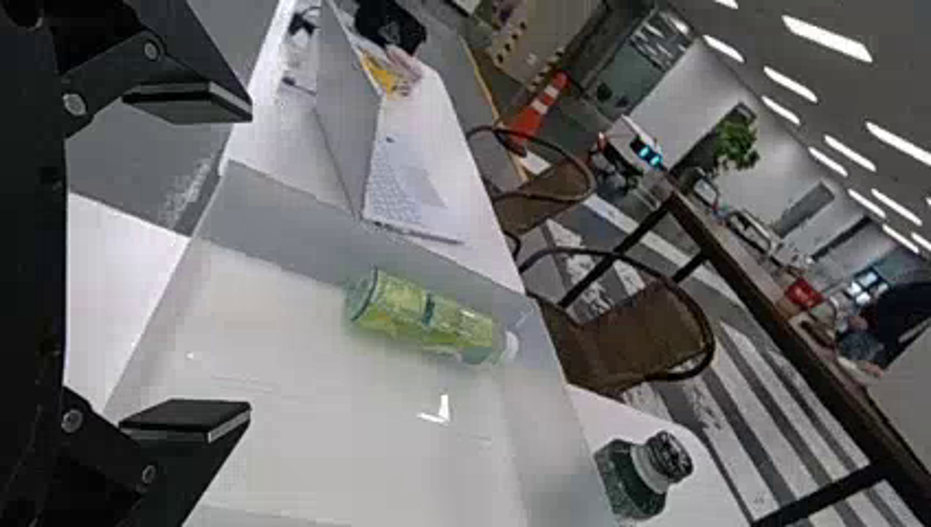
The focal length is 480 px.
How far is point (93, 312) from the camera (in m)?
0.32
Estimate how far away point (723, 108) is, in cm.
846.6
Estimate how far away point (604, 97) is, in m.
9.04
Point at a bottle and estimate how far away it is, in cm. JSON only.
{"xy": [391, 308], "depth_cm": 42.0}
